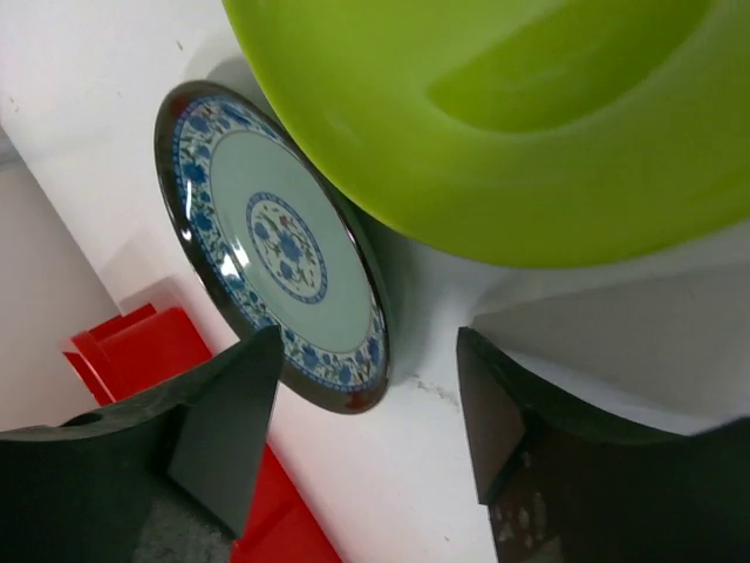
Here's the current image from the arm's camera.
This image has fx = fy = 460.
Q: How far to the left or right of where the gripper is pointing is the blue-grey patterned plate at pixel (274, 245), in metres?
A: From here, 0.044m left.
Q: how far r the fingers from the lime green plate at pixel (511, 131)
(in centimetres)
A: About 7.8cm straight-line.
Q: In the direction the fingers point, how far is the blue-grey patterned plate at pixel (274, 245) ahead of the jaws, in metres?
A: 0.062m.
